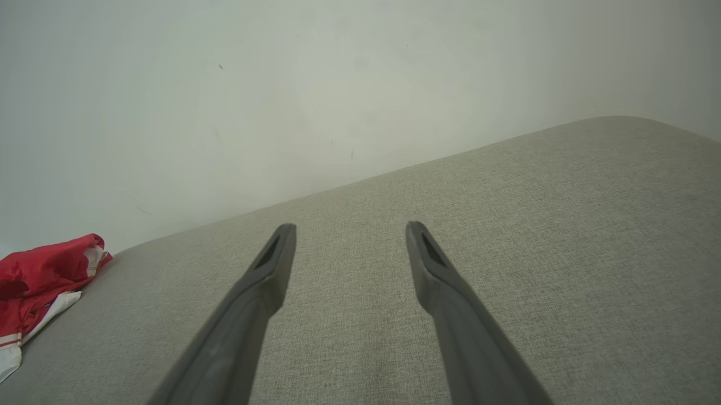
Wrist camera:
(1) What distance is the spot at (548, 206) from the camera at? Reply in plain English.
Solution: About 250 millimetres from the camera.
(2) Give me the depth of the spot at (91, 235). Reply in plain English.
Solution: 464 millimetres or so.
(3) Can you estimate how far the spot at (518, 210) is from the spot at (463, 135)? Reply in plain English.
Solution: The distance is about 316 millimetres.
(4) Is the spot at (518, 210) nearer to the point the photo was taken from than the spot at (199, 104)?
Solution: Yes
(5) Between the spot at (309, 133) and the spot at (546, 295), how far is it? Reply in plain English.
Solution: ~478 millimetres
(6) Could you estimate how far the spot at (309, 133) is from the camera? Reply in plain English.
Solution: Maybe 553 millimetres.
